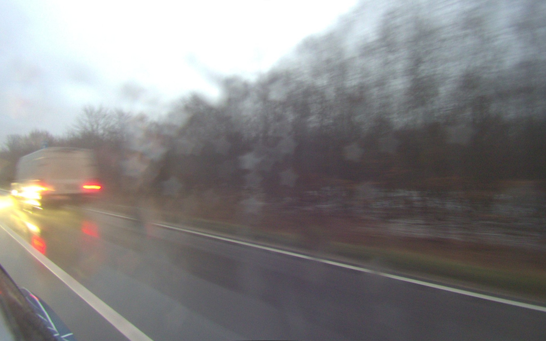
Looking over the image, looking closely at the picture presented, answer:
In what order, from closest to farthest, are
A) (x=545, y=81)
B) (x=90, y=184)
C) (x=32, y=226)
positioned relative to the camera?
(x=545, y=81) < (x=32, y=226) < (x=90, y=184)

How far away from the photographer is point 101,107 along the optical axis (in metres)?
39.8

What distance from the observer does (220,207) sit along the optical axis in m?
16.2

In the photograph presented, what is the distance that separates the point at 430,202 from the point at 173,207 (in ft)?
51.0

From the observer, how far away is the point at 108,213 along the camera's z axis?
1065 cm

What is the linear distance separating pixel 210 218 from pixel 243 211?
8.99 ft

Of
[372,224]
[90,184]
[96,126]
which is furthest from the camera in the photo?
[96,126]

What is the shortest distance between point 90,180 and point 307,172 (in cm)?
908

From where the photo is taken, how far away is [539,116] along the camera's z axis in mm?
8941

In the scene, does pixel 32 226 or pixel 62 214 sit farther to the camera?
pixel 62 214

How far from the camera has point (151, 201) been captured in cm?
2281

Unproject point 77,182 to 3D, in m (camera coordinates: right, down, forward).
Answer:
(-6.78, 0.44, 10.06)

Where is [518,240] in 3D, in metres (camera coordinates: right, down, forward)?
(11.04, 3.04, 12.55)

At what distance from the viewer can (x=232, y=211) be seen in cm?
1568

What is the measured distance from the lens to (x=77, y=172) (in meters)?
10.0

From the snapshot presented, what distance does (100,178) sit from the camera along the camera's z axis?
10565 millimetres

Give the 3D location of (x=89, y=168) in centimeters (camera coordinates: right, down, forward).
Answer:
(-649, -4, 1029)

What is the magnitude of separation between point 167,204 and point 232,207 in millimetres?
6707

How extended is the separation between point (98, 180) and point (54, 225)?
199 centimetres

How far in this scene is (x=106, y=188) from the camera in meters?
10.7

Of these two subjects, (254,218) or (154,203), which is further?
(154,203)

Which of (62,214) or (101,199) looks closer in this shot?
(62,214)

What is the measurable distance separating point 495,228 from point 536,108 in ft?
29.1
